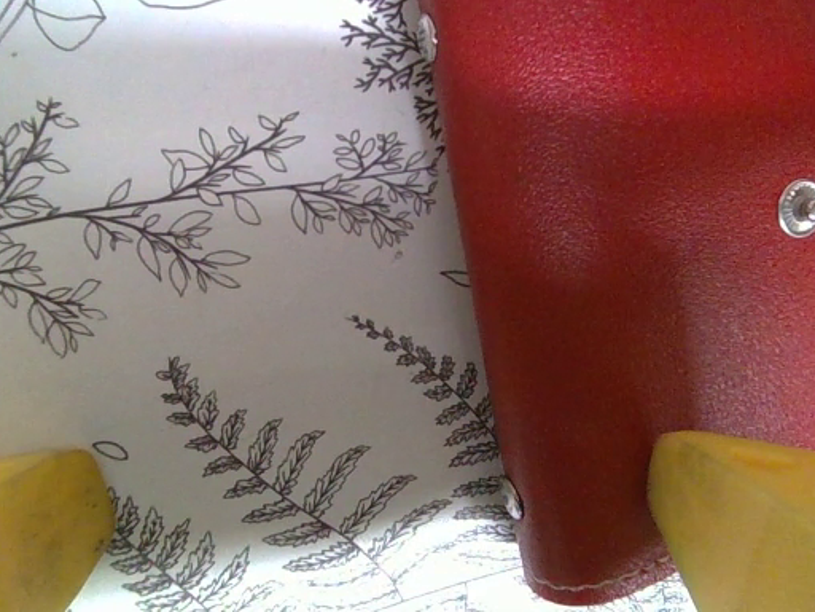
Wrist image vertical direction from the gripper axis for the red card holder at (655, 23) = Up
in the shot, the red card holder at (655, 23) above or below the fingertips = Above
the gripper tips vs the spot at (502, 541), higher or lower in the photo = Higher
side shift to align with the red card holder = Right: 35 millimetres
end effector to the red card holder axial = 17 millimetres
